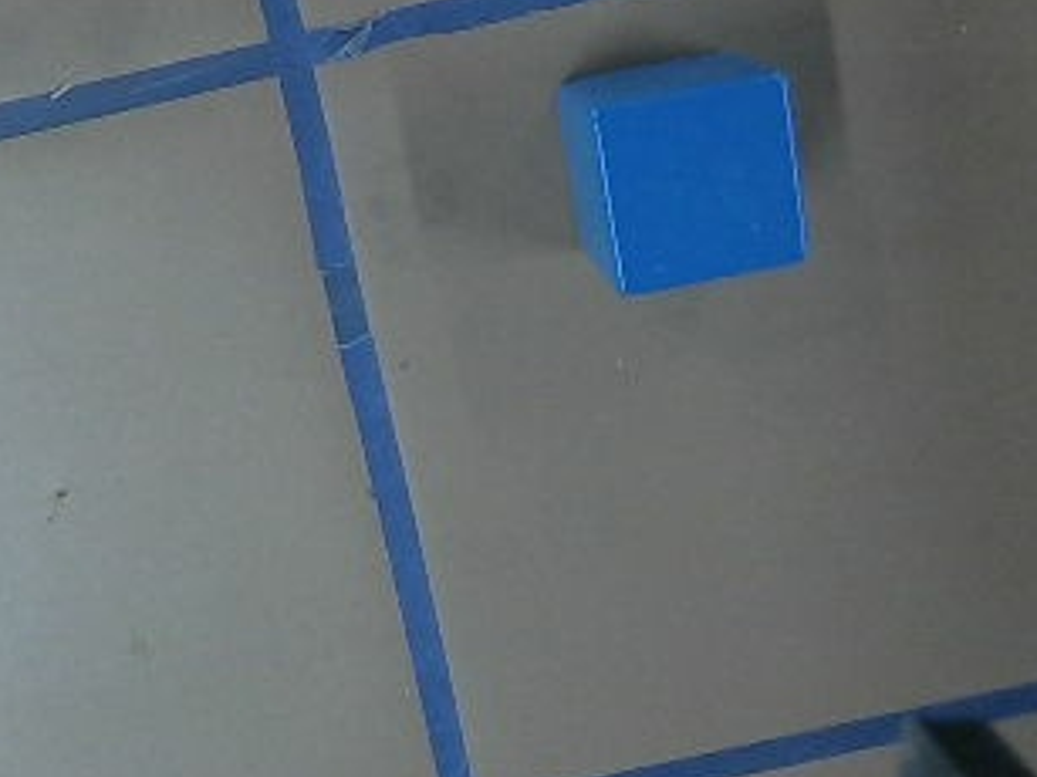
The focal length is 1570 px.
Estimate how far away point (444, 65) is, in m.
0.431
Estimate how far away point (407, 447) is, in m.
0.453
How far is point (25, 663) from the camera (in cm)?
46.6
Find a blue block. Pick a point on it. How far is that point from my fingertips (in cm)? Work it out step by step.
Where the fingertips would meet: at (412, 761), depth ~ 16.0 cm
Blue block: at (684, 160), depth ~ 38.5 cm
Ahead = object depth - fingertip depth = 38.5 - 16.0 = 22.5 cm
Right of the fingertips ~ 8.3 cm
Down from the fingertips ~ -6.6 cm
Straight-line distance = sqrt(ahead**2 + right**2 + down**2) = sqrt(22.5**2 + 8.3**2 + (-6.6)**2) = 24.9 cm
